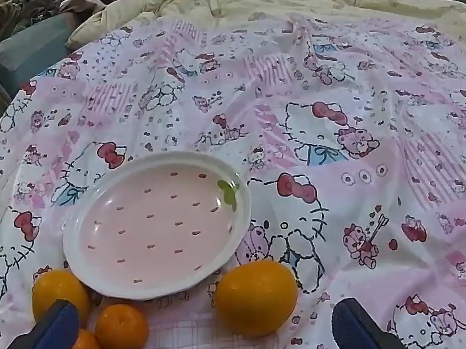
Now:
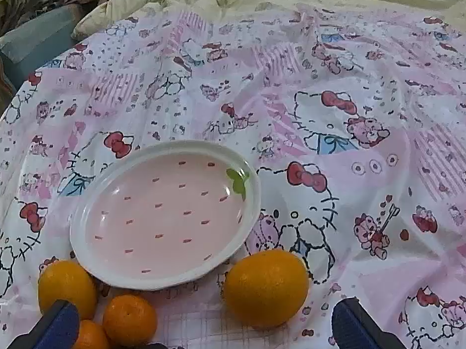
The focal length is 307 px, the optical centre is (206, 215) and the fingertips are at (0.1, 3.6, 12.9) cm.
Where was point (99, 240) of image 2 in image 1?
[92, 250]
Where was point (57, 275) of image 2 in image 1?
[50, 284]
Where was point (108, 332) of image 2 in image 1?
[101, 340]
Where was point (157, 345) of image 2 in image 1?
out of view
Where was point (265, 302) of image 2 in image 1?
[255, 311]
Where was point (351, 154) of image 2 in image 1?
[341, 164]
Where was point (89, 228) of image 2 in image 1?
[82, 238]
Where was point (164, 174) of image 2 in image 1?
[156, 185]
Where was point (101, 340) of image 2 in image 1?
[93, 348]
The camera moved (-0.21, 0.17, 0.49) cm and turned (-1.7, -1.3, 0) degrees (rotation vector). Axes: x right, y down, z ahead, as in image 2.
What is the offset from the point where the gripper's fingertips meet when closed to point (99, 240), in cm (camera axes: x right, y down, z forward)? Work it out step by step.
In image 1: (92, 250)
Lens distortion: small
Corrected for the turn = (92, 250) rotated by (1.7, 1.3, 0) degrees = (100, 241)
Parallax in x = 100 - 99 = 1 px, too small to triangulate
Estimated depth ≈ 30.3 cm
Right of the camera ≈ -11.1 cm
Down from the camera ≈ 2.6 cm
Offset = (right, down, depth) - fingertips = (-11.1, 2.6, 30.3) - (0.1, 3.6, 12.9) = (-11.2, -1.0, 17.4) cm
Between the fingers? no
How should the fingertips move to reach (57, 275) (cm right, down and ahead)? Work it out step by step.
In image 1: (50, 284)
Lens distortion: too large to triangulate
Estimated depth ≈ 23.9 cm
Right of the camera ≈ -12.9 cm
Down from the camera ≈ 5.2 cm
Offset = (right, down, depth) - fingertips = (-12.9, 5.2, 23.9) - (0.1, 3.6, 12.9) = (-13.0, 1.6, 11.0) cm
Between the fingers? no
